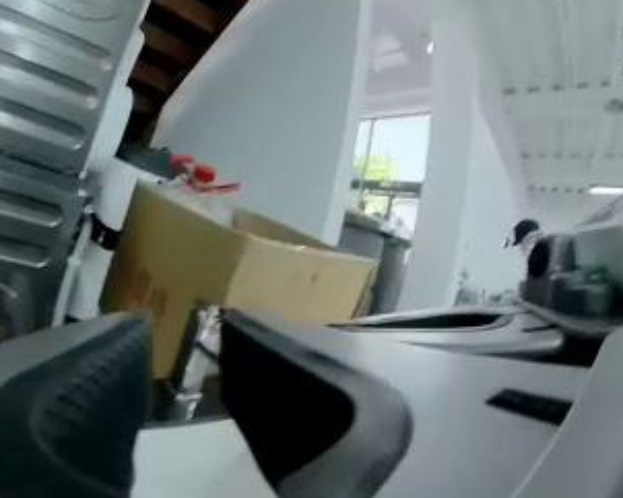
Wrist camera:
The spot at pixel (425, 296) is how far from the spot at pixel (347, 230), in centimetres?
approx. 64.4 centimetres
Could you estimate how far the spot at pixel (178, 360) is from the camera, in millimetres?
approx. 502 millimetres
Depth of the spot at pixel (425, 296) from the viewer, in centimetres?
approx. 172.6 centimetres
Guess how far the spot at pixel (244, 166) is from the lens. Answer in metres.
approx. 1.419 metres
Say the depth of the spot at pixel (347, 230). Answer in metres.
approx. 1.378 metres
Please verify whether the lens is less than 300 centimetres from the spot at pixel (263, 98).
yes
